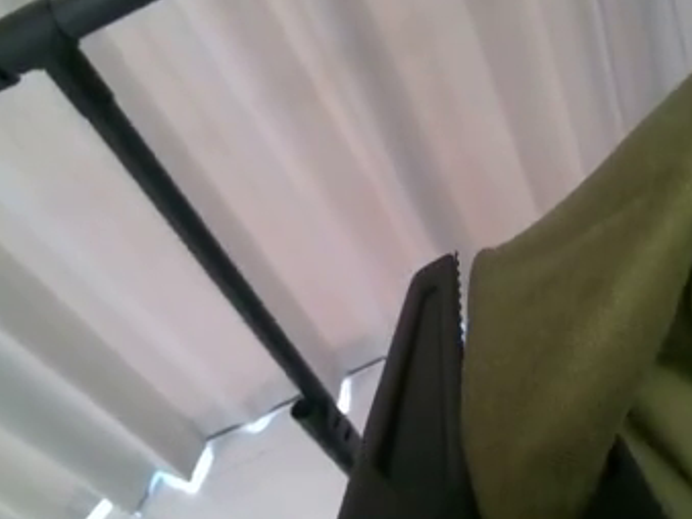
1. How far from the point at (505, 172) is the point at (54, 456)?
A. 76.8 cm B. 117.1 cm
B. 117.1 cm
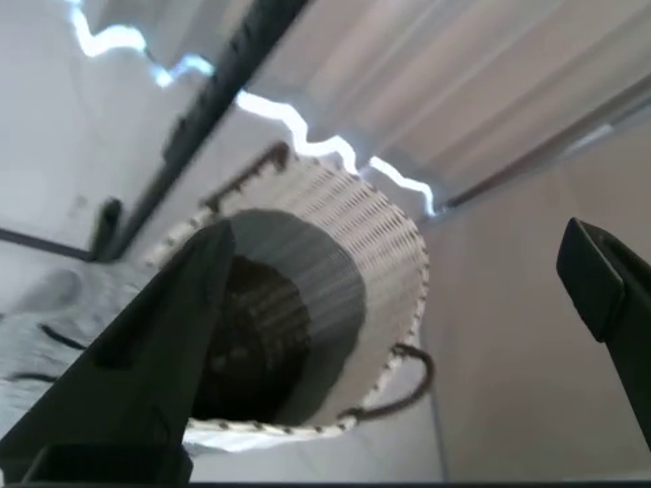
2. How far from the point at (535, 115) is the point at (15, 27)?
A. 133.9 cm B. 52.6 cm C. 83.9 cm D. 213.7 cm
A. 133.9 cm
